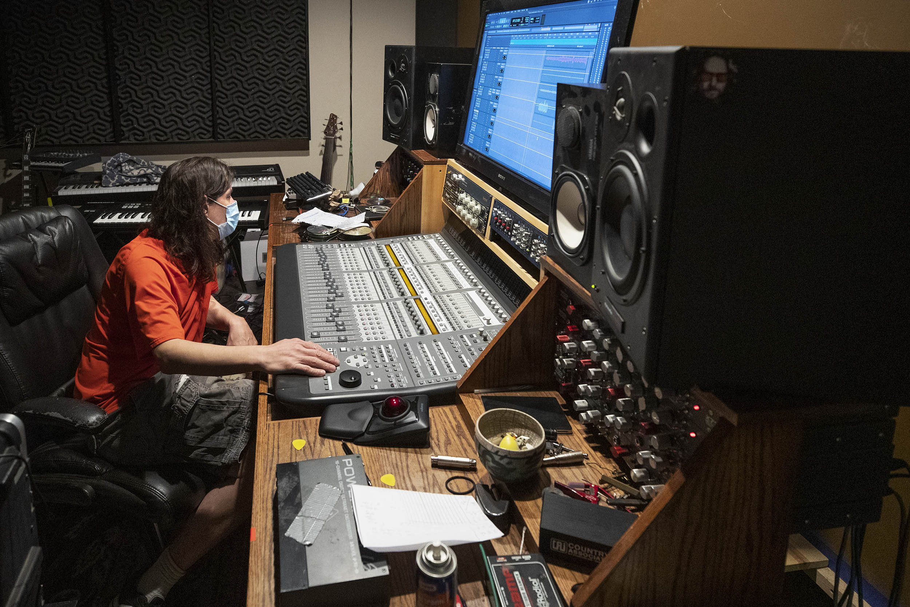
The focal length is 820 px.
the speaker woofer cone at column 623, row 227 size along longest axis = 20 cm
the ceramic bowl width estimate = 12 cm
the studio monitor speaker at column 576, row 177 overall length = 29 cm
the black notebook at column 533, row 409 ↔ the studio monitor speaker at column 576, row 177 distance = 42 cm
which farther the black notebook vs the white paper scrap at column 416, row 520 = The black notebook
